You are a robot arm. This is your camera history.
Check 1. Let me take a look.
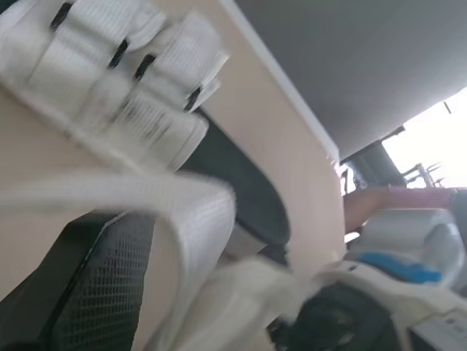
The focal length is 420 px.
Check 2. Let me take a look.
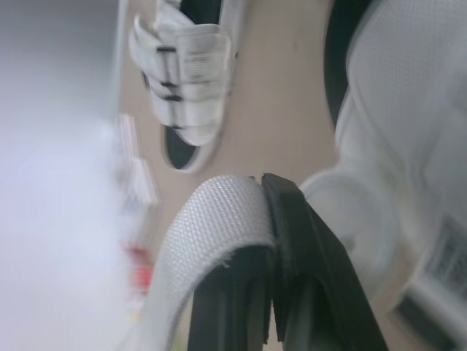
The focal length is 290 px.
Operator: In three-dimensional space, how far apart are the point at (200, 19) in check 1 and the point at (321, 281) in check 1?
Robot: Around 16 centimetres
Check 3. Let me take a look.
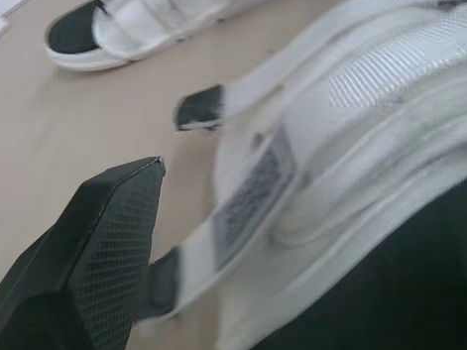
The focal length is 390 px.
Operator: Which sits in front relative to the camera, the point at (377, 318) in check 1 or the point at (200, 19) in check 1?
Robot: The point at (377, 318) in check 1
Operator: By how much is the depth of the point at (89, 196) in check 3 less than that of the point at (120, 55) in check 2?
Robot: 61 centimetres
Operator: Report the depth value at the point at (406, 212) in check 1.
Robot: Around 26 centimetres
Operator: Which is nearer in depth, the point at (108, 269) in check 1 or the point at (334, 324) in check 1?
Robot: The point at (108, 269) in check 1
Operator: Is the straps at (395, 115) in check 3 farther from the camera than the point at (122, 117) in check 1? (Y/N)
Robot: N
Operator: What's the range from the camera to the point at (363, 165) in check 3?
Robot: Around 8 centimetres
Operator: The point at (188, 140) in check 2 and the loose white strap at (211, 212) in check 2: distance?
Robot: Around 20 centimetres
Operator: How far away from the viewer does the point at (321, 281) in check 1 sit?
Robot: Around 21 centimetres
